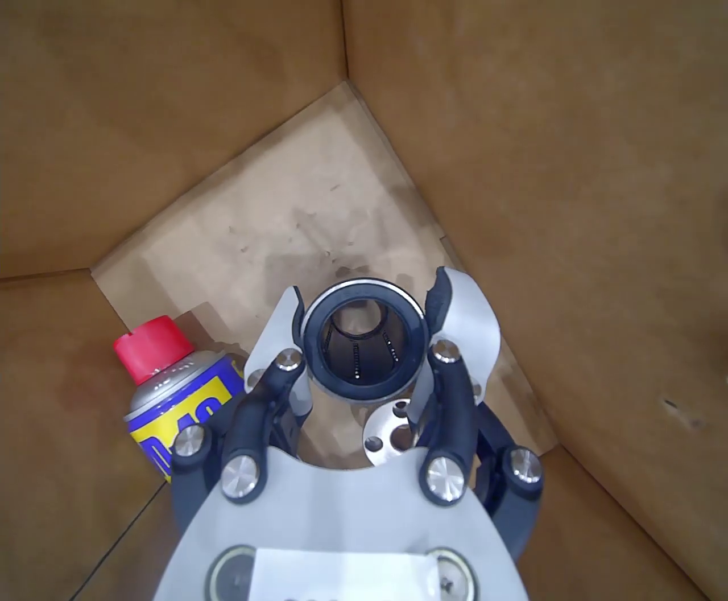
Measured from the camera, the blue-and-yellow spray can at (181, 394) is 13 cm away.
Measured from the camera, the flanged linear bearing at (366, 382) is 10 cm away.
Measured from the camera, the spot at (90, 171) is 11 cm away.
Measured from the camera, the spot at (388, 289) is 10 cm away.
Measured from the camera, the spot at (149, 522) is 13 cm away.
